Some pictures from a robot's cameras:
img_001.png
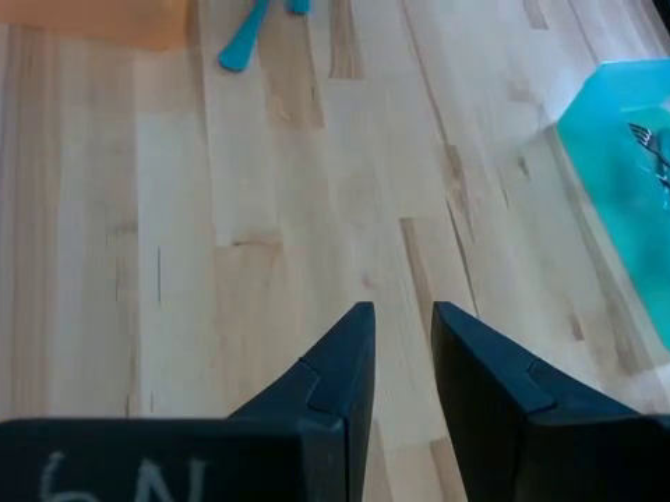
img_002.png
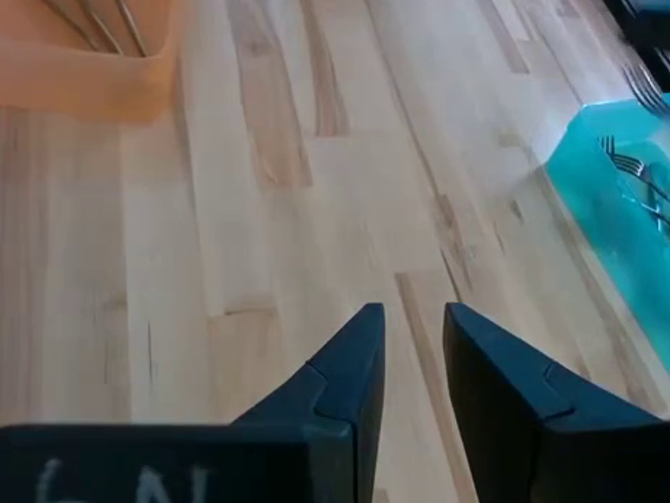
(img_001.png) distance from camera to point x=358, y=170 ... 35 centimetres
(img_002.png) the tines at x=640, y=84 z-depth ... 52 centimetres
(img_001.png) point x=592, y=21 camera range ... 49 centimetres
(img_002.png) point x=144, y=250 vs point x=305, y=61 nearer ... point x=144, y=250
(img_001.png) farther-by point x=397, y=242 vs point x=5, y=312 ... 7 centimetres
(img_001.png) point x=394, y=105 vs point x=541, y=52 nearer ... point x=394, y=105
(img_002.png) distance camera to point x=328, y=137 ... 39 centimetres
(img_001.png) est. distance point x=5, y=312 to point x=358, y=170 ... 24 centimetres
